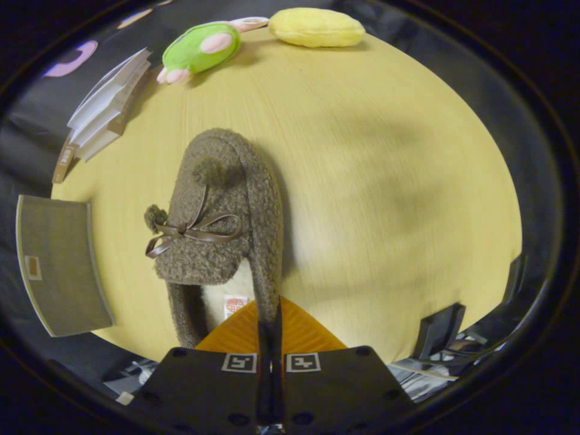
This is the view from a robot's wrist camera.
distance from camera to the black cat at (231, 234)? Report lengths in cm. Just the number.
Black cat not visible.
Farther one, pixel (329, 83) or pixel (293, 335)?
pixel (329, 83)
Please tell me the depth of the worktop at (384, 181) as seen from the camera. Report lengths in cm. Just the number.
18.0
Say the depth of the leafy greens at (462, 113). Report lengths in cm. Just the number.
Not found.
What's the distance from my viewpoint to pixel (420, 204)? Report lengths in cm. Just the number.
17.3
